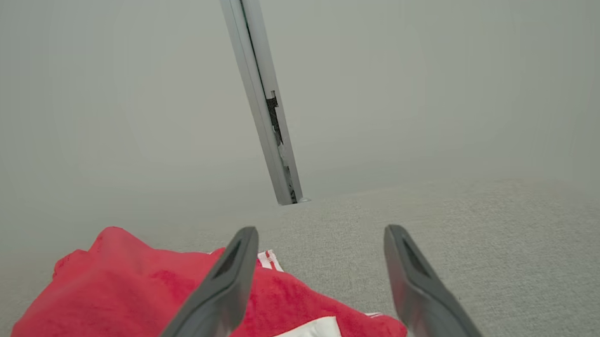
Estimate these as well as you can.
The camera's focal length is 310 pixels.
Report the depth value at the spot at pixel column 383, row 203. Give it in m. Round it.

About 0.42 m

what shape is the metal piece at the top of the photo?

long, straight and narrow

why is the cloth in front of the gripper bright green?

it isn't green, the cloth is red with some white parts.

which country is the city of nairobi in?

kenya

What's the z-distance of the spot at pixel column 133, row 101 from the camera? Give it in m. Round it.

About 0.69 m

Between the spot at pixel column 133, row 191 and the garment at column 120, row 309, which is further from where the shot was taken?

The spot at pixel column 133, row 191

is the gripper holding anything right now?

no, its fingers are open and not gripping anything, though there's fabric just below them.

